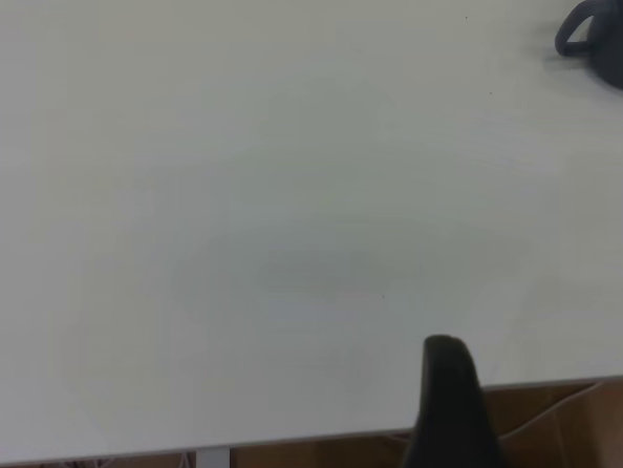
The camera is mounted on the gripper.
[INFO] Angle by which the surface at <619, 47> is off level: 84 deg
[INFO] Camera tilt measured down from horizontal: 64 deg
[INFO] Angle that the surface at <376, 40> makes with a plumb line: 90 deg
